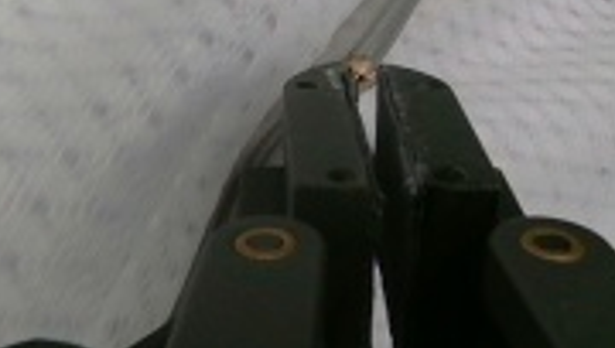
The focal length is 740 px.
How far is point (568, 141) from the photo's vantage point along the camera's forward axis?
15.5 cm

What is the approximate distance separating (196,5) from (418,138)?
5.7 centimetres

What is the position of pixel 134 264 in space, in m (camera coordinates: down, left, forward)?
(0.013, 0.025, 0.108)

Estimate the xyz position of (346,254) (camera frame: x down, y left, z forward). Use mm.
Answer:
(8, -4, 80)

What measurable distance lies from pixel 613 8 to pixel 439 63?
0.053m

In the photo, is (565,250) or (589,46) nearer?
(565,250)

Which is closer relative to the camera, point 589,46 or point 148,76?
point 148,76

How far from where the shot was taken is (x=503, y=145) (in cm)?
14.7

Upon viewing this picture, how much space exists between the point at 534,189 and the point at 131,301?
0.272ft

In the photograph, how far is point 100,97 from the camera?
0.380ft

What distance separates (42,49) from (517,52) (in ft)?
0.320

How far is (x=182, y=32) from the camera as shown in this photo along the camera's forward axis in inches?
4.82

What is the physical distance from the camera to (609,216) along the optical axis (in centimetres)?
16.0

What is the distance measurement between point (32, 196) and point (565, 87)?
11.1 cm

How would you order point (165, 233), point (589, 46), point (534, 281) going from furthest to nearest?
point (589, 46) > point (165, 233) > point (534, 281)

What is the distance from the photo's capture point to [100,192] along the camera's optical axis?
11.5 centimetres

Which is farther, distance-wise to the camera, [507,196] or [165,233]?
[165,233]

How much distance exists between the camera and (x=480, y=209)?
7.6 cm

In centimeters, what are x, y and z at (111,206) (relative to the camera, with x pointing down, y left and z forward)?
(0.5, 3.1, 11.5)

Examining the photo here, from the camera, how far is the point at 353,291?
0.081m

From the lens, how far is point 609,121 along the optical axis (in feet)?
0.528

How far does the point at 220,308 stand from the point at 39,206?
0.187 ft

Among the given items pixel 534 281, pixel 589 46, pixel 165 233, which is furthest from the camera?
pixel 589 46
